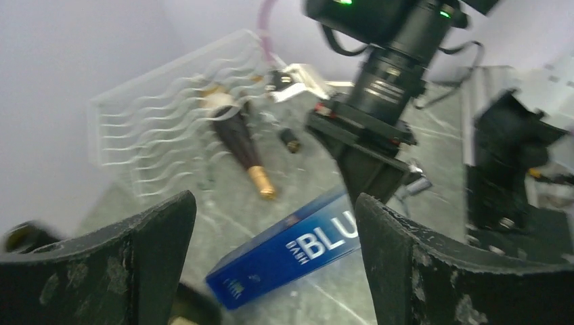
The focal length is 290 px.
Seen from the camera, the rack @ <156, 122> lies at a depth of 66.0 centimeters.
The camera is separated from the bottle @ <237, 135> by 58.2 centimeters.
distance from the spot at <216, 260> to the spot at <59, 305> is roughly 44.6 centimeters
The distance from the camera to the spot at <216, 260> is 48.2 centimeters.
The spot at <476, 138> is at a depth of 42.3 centimeters.
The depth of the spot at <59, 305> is 6.1 centimeters.
